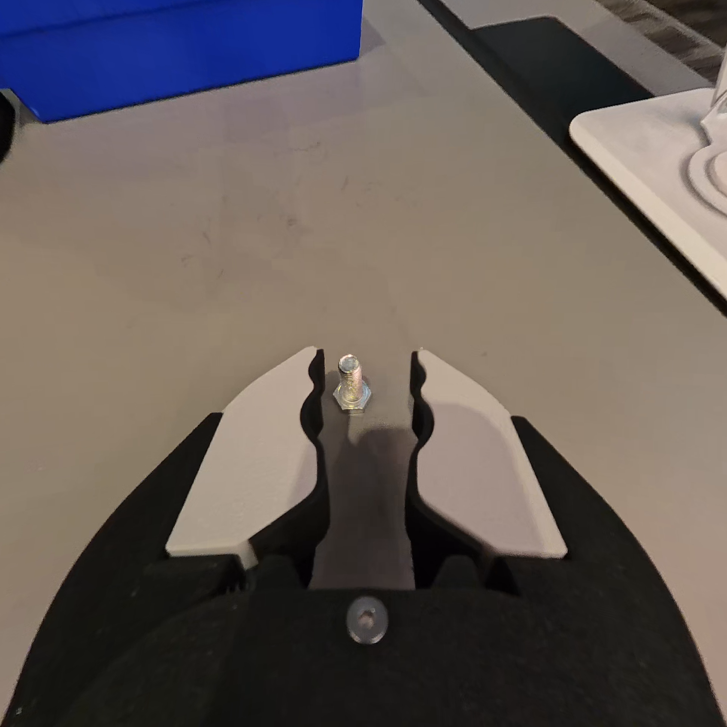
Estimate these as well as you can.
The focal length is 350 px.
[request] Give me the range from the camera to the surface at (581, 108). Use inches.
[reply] Its depth is about 11.5in.
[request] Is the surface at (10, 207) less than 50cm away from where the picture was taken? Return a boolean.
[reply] True
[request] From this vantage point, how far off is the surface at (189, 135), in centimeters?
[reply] 27.4cm, roughly.
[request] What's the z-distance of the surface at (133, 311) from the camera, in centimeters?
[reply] Somewhere near 19.9cm.
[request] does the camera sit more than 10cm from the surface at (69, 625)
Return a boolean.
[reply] False
